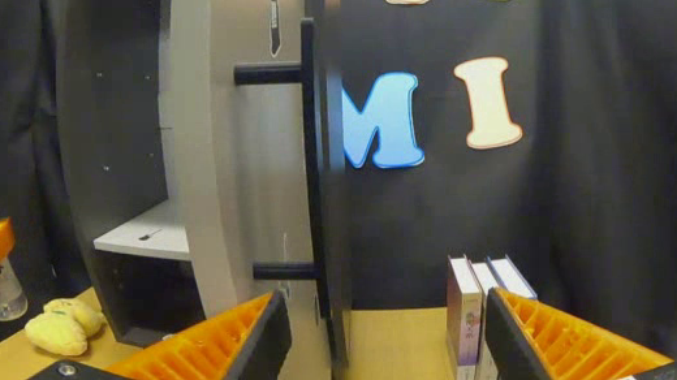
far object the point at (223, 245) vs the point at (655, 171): the point at (655, 171)
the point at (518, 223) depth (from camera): 1.013m
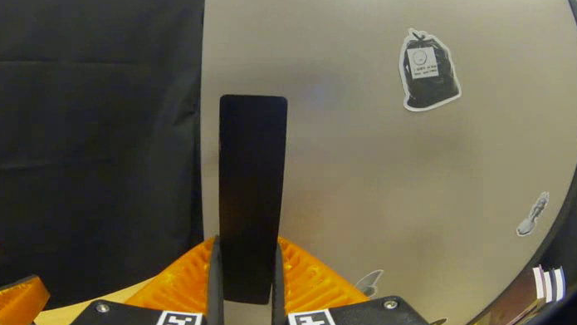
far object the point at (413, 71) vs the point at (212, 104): the point at (212, 104)
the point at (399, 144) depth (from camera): 0.146m
